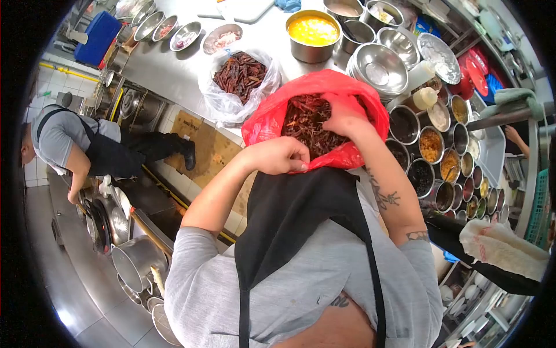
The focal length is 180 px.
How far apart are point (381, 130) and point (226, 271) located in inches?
14.62

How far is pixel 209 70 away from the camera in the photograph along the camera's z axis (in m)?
0.461

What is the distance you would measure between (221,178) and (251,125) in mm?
134

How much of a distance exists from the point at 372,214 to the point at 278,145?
0.731ft

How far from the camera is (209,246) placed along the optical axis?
28.5cm

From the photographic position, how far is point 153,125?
128.2cm

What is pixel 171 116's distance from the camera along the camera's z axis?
1385 millimetres

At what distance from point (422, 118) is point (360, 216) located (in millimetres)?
481

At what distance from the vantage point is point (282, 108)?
413 mm

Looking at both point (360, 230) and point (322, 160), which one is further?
point (322, 160)

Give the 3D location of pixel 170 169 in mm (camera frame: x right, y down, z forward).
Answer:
(-1156, -20, 1426)

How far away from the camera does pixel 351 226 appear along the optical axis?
0.256 m

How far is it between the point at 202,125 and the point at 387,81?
1426 mm

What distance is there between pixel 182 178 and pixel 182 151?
275mm

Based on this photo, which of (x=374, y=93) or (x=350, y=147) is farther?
(x=350, y=147)

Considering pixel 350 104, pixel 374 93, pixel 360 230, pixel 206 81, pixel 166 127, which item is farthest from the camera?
pixel 166 127

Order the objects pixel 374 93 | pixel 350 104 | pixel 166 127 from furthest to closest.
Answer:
pixel 166 127, pixel 350 104, pixel 374 93

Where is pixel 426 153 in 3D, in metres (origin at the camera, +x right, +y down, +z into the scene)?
(0.439, -0.060, 0.452)

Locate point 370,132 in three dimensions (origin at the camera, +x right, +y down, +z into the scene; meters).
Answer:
(0.156, -0.078, 0.321)

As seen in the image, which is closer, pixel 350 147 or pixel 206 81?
pixel 350 147

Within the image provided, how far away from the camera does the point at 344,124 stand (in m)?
0.341

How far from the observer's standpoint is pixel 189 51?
0.548 meters

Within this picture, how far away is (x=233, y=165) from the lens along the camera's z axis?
315 mm
